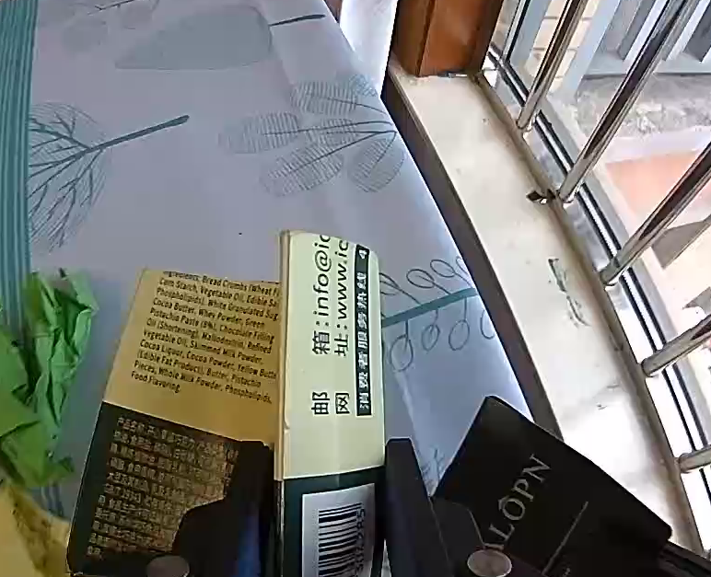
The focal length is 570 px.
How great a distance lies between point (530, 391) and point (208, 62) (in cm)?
48.7

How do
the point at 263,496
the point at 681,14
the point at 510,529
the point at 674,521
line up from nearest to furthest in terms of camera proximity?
the point at 263,496
the point at 510,529
the point at 681,14
the point at 674,521

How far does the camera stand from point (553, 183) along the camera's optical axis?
2.220 ft

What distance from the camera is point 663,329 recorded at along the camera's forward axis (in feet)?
1.921

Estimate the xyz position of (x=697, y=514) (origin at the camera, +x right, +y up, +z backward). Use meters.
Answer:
(0.378, -0.238, -0.499)

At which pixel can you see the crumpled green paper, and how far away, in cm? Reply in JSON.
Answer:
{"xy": [3, 381], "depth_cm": 15.7}

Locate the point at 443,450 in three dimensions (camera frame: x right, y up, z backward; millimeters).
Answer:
(32, -58, -198)

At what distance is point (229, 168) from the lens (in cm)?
24.5

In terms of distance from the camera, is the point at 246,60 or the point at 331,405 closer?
the point at 331,405

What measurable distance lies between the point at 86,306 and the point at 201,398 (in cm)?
9.4

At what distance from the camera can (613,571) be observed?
0.423 feet

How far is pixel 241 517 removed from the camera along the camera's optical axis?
93mm

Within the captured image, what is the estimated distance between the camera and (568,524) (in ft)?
0.467

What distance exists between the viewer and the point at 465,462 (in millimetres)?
163

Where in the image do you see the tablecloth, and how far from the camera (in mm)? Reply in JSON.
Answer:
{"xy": [151, 124], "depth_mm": 255}

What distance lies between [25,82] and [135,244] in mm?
143

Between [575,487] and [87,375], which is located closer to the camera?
[575,487]

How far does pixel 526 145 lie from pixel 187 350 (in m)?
0.658

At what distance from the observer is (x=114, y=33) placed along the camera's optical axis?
285mm
